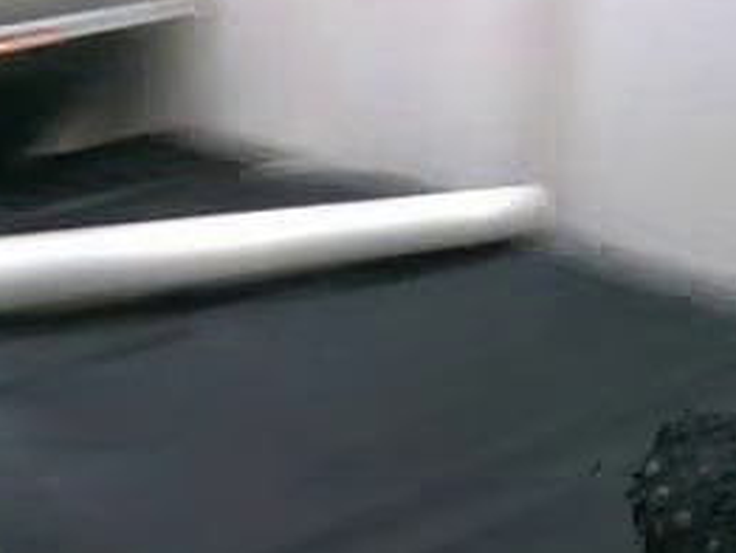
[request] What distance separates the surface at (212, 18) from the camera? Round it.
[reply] The surface at (212, 18) sits about 0.90 metres away.
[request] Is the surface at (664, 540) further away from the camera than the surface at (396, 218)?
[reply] nope
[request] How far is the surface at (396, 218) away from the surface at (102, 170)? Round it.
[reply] 0.27 metres or so.
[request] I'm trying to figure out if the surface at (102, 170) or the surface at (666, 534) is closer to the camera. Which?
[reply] The surface at (666, 534) is in front.
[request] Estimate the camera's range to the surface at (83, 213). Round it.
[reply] The camera is 0.77 metres from the surface at (83, 213).
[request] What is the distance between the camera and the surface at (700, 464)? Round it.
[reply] Roughly 0.09 metres from the viewpoint.
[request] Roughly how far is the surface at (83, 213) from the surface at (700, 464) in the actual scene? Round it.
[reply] They're about 0.71 metres apart.
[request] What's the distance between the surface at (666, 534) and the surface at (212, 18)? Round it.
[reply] It's about 0.85 metres.
